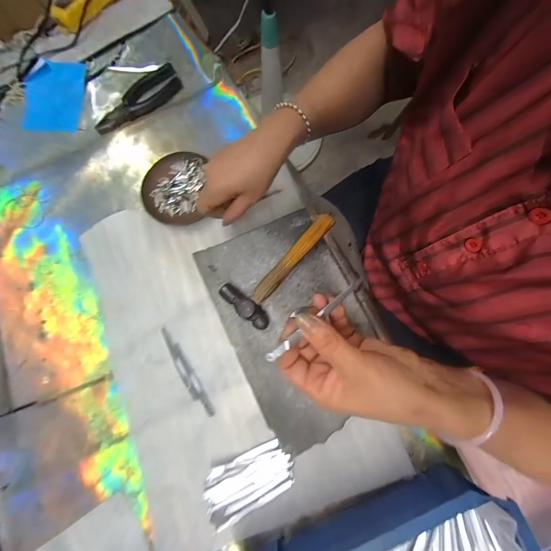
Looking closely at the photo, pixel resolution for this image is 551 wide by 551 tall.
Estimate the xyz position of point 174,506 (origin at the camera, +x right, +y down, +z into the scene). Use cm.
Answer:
(-12.0, 27.4, 30.3)

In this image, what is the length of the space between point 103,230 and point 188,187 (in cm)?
13.4

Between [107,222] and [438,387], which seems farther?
[107,222]

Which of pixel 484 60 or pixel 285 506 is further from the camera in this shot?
pixel 285 506

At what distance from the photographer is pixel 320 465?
0.31 m

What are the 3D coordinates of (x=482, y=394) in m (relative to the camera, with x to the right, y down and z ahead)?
(0.170, 0.098, 0.210)

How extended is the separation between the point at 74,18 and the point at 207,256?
512mm

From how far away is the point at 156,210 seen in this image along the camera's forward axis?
1.221ft

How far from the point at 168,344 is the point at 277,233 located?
210 mm

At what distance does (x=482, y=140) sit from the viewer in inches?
7.69

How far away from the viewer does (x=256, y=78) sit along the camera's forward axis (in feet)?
3.77

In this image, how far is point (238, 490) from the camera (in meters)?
0.30

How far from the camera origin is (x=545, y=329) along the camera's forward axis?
19.2 centimetres

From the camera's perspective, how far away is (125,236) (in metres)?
0.36

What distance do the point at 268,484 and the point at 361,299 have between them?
25.5 cm

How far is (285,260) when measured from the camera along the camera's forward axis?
11.47 inches

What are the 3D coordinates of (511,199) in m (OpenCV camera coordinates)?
(0.184, -0.060, 0.199)

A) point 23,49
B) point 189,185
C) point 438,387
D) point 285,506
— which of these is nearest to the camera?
point 438,387

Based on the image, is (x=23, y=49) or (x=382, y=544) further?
(x=23, y=49)

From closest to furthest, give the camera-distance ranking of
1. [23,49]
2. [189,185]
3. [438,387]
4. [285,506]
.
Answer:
[438,387] < [285,506] < [189,185] < [23,49]

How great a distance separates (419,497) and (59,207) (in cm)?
60.5

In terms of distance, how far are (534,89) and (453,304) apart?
0.568 ft

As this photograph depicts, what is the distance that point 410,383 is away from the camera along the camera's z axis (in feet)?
0.60
